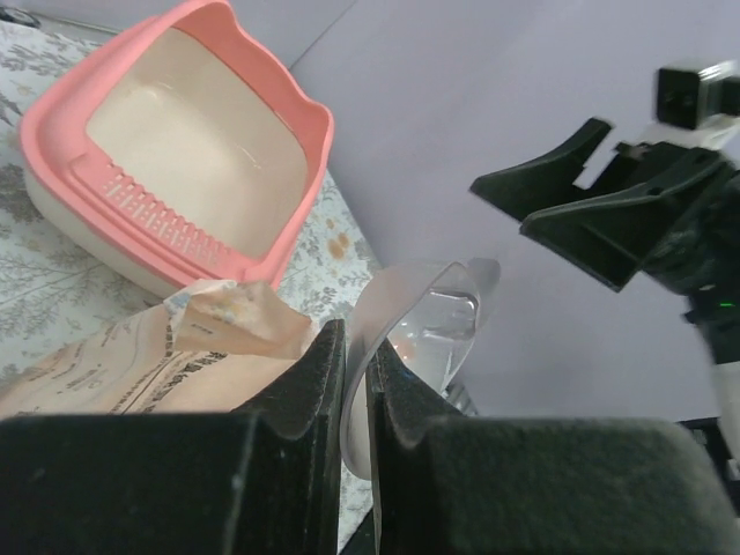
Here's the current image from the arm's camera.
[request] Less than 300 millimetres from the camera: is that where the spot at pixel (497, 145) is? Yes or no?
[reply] No
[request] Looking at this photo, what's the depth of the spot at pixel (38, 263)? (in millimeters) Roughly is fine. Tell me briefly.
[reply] About 409 millimetres from the camera.
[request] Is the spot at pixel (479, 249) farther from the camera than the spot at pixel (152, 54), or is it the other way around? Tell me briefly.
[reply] The spot at pixel (479, 249) is the more distant one.
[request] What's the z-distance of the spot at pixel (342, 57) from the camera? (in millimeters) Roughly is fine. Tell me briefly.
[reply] The camera is 875 millimetres from the spot at pixel (342, 57).
